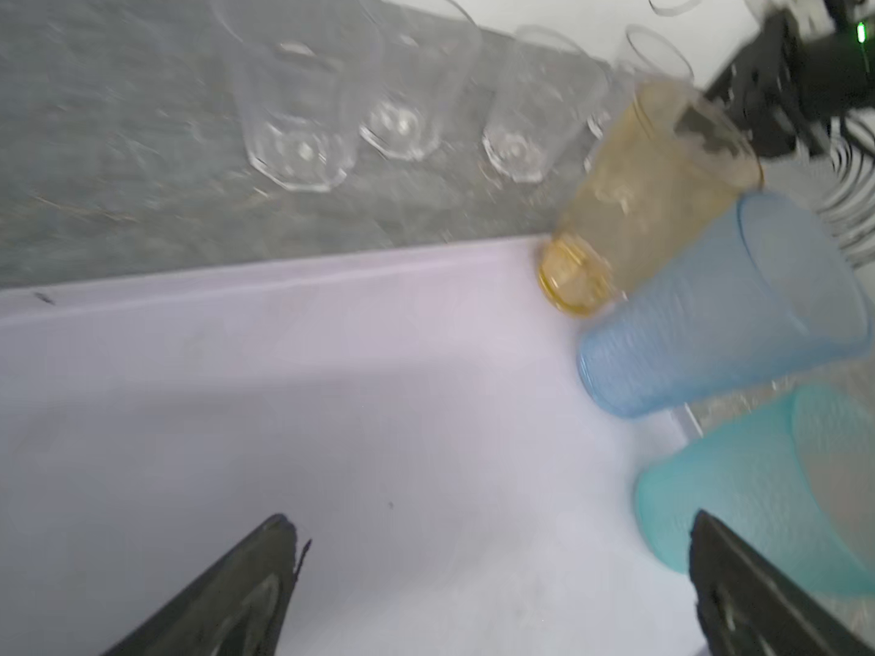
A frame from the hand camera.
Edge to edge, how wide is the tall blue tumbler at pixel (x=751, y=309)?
7.3 cm
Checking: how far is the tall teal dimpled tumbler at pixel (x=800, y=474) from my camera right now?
17.0 cm
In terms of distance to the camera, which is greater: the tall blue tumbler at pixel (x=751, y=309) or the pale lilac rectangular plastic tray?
The pale lilac rectangular plastic tray
